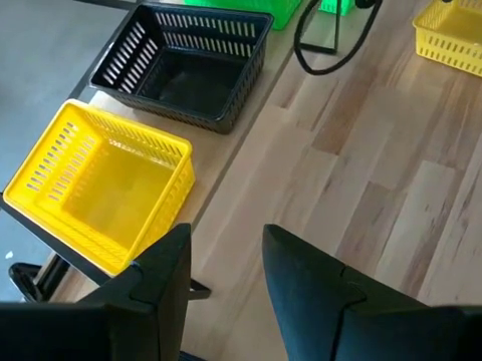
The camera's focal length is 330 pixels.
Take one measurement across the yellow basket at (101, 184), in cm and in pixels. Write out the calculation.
Actual size ≈ 12.2 cm
Edges: (65, 242), (143, 125)
Size in the image = √((143 − 65)² + (242 − 125)²) = 141 px
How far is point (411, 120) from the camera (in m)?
0.41
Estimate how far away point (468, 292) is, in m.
0.33
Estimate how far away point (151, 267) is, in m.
0.07
